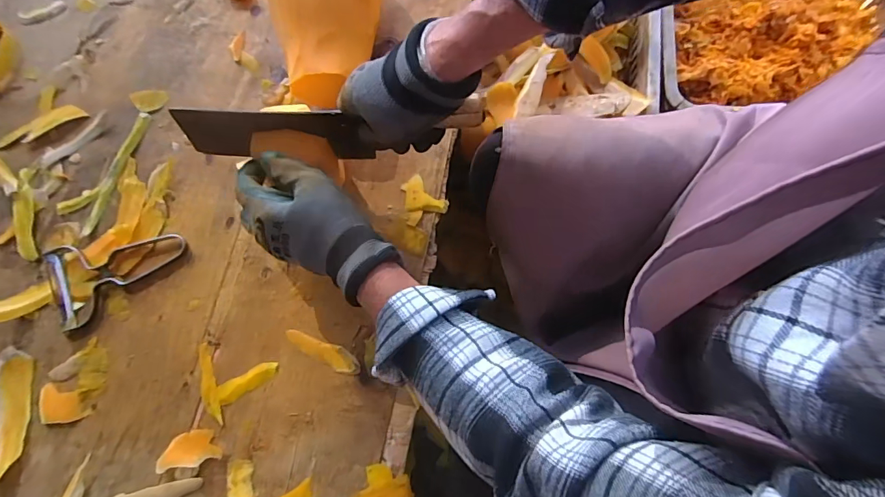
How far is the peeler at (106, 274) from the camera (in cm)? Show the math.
Edge pixels: (50, 287), (187, 247)
Actual size: about 15.2 cm
Apparent size = sqrt((187 - 50)^2 + (287 - 247)^2) = 143 px
Focal length: about 440 px
Depth = focal length * actual size / apparent size = 440 * 15.2 / 143 = 46.8 cm
